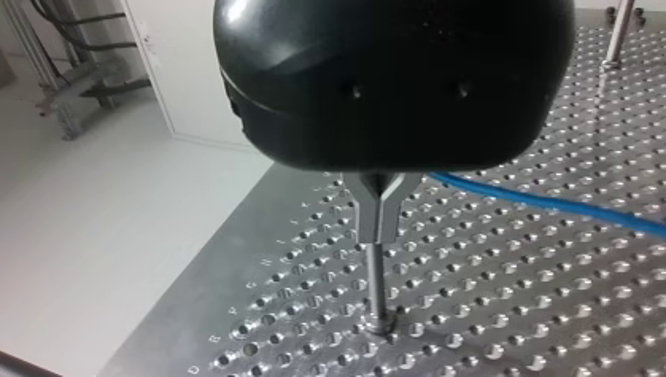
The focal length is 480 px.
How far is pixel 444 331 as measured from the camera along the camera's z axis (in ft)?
0.845

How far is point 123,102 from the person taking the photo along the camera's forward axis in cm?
206.1

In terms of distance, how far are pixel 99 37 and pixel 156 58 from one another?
47.8 cm

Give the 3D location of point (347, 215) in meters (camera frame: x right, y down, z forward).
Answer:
(0.010, 0.019, 0.340)

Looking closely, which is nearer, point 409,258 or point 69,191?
point 409,258

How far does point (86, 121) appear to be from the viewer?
197.6 centimetres

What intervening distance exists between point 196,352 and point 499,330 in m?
0.164

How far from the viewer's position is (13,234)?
145.9 cm

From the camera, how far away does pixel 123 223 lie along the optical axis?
4.737ft

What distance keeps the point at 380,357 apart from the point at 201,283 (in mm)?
122

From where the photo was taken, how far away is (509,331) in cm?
25.4

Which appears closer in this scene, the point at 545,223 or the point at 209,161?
the point at 545,223

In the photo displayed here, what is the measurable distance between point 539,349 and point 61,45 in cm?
209.3

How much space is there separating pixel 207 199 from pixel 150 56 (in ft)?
1.683

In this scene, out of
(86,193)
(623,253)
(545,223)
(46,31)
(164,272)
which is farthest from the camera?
(46,31)

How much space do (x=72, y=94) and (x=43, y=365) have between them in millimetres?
1071

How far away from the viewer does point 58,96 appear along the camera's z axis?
1747 millimetres

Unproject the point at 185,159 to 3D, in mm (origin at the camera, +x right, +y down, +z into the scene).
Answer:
(-510, -99, 1679)

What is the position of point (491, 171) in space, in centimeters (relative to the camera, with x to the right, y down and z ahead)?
(12.0, -1.3, 36.4)

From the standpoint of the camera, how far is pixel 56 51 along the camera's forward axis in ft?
6.239

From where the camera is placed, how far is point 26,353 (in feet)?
3.709

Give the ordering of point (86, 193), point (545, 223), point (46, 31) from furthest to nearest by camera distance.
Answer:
point (46, 31)
point (86, 193)
point (545, 223)
